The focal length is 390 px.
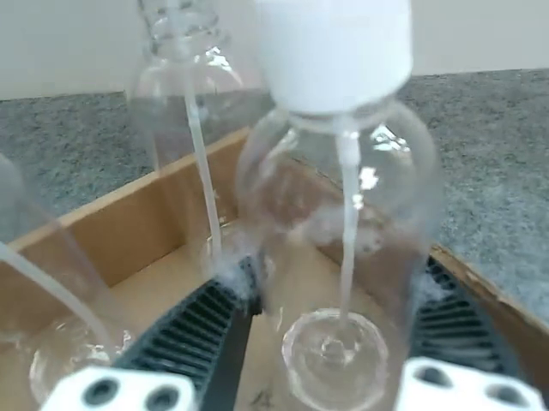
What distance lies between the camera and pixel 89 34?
28.1 centimetres

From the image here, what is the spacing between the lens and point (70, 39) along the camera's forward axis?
28.2 centimetres
